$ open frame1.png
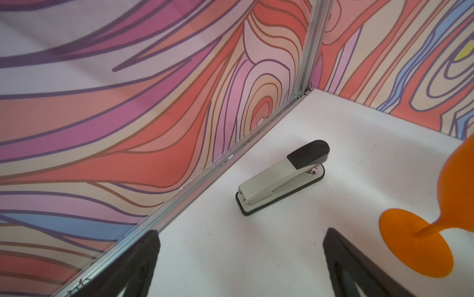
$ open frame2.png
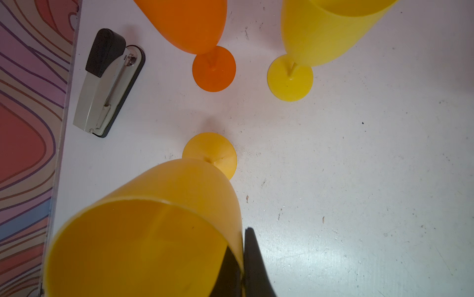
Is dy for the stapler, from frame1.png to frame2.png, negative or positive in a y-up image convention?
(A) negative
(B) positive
(B) positive
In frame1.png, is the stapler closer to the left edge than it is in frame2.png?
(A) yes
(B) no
(B) no
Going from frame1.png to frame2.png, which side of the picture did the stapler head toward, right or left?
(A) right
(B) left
(B) left
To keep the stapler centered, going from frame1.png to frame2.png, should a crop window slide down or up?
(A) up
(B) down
(A) up
